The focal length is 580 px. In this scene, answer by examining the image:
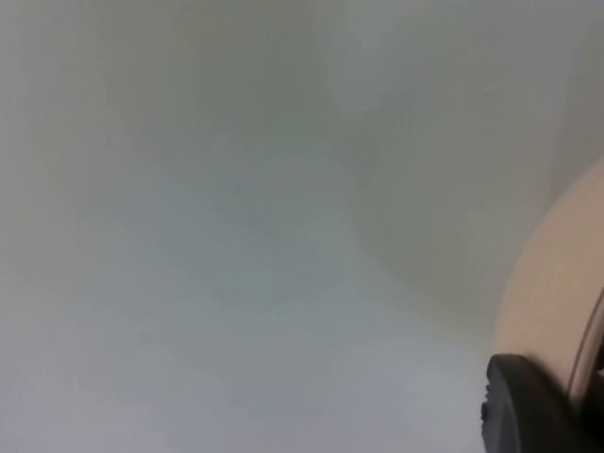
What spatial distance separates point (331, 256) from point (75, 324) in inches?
4.23

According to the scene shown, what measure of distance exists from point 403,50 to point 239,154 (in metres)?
0.07

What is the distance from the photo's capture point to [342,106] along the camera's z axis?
0.22 metres

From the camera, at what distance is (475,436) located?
238 mm

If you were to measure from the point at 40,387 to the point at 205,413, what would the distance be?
0.07 metres

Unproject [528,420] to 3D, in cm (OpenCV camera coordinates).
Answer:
(3.4, 2.8, 9.0)

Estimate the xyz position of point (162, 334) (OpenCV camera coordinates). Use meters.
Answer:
(-0.058, 0.040, 0.236)

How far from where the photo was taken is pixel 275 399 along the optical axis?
0.783 ft

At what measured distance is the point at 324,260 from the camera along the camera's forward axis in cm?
22.7

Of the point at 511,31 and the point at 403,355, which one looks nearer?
the point at 511,31

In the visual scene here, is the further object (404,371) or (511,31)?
(404,371)

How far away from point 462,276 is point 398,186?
1.72 inches

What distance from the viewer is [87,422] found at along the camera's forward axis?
0.24 metres

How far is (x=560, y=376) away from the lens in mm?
105

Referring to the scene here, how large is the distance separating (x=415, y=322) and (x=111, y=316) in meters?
0.12

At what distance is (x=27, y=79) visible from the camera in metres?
0.22

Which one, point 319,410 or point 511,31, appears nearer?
point 511,31

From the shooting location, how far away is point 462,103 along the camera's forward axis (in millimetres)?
214

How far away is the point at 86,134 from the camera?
8.76 inches

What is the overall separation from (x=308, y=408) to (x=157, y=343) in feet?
0.22

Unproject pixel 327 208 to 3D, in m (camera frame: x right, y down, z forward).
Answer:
(0.008, -0.011, 0.223)
